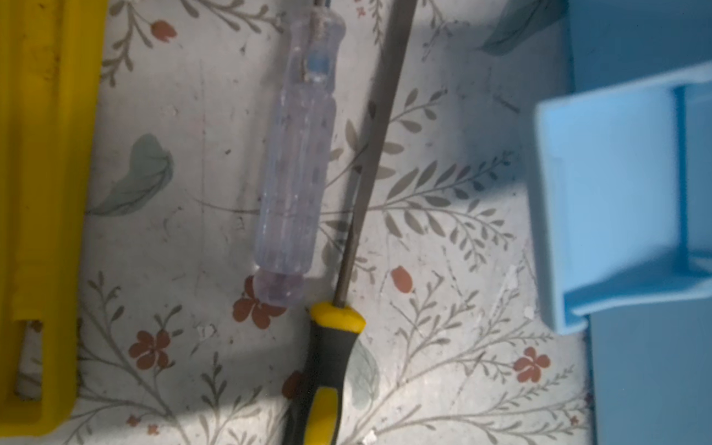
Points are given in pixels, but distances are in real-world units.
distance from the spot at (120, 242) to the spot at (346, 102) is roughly three inches
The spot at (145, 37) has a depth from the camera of four inches.
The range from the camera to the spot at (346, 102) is five inches.
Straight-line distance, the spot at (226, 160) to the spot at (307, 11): two inches.
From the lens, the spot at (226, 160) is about four inches away.
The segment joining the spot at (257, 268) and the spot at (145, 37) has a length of three inches.
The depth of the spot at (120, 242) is four inches.
